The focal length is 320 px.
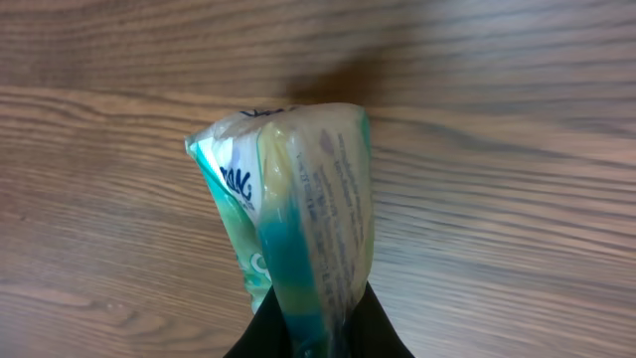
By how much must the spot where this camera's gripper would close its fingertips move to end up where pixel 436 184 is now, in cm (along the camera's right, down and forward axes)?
(5.6, -3.1, 5.6)

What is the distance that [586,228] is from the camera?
141 mm

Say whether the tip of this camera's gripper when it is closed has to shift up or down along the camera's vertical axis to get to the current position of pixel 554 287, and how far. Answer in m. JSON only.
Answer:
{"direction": "down", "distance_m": 0.019}

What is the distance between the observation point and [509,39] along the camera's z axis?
0.12 meters

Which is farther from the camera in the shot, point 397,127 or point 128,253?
point 128,253

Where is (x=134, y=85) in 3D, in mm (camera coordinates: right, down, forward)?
(-99, -51, 173)

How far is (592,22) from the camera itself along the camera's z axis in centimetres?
11.6

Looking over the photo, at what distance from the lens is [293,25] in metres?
0.14

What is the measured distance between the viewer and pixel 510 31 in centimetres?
12.3

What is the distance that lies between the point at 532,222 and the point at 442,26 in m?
0.10

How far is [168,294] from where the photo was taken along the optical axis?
0.23m

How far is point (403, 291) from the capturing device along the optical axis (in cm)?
17.7

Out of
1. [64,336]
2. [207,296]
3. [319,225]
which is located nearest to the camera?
[319,225]

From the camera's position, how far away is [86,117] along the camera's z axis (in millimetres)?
189

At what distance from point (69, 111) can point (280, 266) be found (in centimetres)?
20.1

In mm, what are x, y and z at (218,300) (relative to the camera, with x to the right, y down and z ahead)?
(-68, 81, 216)

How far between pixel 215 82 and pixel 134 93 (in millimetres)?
51

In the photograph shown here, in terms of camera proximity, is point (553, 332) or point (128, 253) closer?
point (553, 332)

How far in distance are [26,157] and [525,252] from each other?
0.996ft

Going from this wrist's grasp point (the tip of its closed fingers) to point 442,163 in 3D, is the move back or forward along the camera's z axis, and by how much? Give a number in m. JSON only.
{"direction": "forward", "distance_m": 0.052}

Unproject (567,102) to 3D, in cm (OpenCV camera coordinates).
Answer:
(9.8, -3.0, 12.6)

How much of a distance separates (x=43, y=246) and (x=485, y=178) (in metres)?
0.31

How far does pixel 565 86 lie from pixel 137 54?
19.6 cm

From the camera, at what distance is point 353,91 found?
145mm

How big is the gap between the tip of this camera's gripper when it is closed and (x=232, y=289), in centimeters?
13.2

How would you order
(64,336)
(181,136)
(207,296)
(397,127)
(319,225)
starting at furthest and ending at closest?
(64,336) → (207,296) → (181,136) → (397,127) → (319,225)

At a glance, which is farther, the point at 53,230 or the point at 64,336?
the point at 64,336
